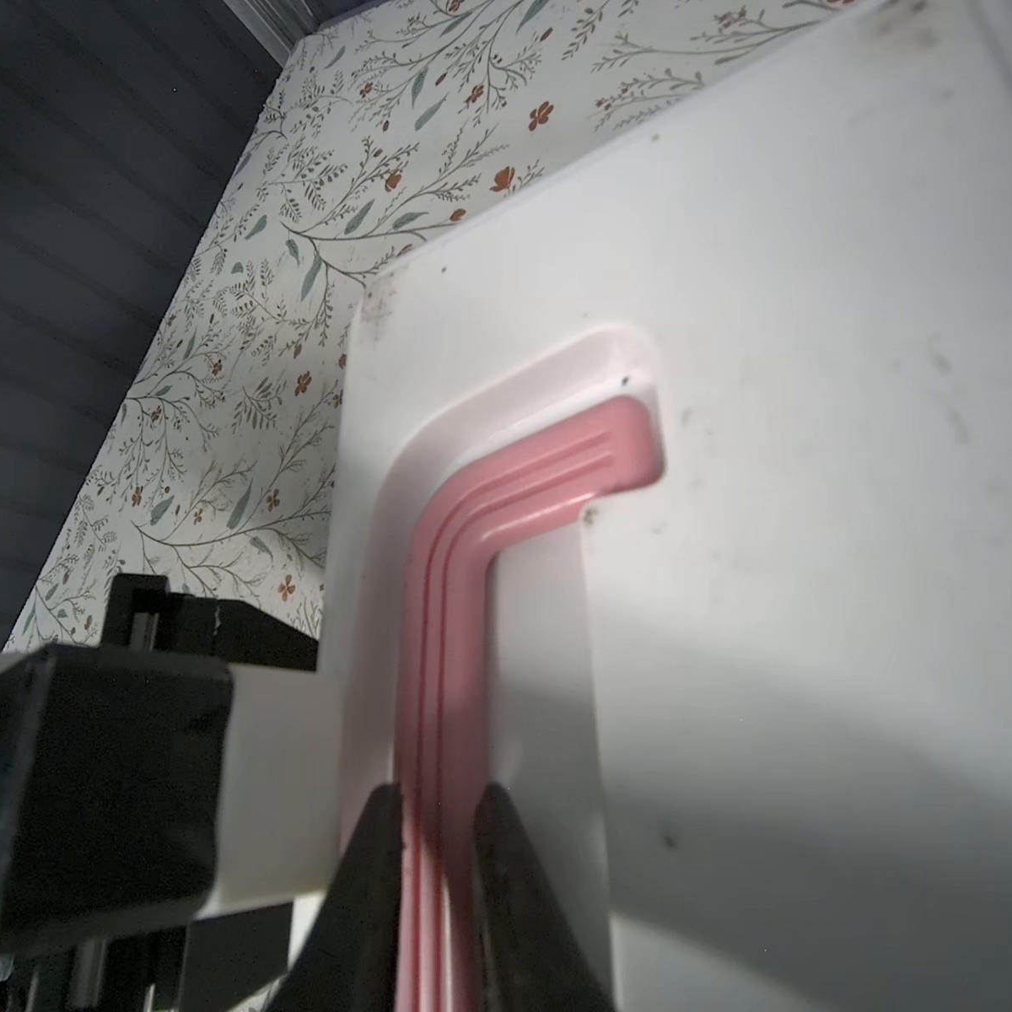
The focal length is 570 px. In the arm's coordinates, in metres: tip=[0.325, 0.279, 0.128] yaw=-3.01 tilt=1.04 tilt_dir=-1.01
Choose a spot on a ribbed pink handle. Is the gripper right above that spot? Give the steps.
Ribbed pink handle: at (449, 613)
Where the gripper would land: (432, 817)
Gap right in the image: about 0.003 m
Gap up in the image: about 0.032 m
Image right, in the arm's axes = (cos(yaw), sin(yaw)) = (cos(-3.01), sin(-3.01)) = (-0.991, -0.131)
Image up, in the arm's axes = (-sin(yaw), cos(yaw)) = (0.131, -0.991)
Move = gap right * image right + gap up * image up = 0.003 * (-0.991, -0.131) + 0.032 * (0.131, -0.991) = (0.001, -0.032) m
Target = tip + move = (0.325, 0.279) + (0.001, -0.032) = (0.326, 0.247) m
Distance to move = sqrt(0.001^2 + (-0.032)^2) = 0.032 m
Lined up (within 0.02 m)? 0.032 >= 0.02, so no
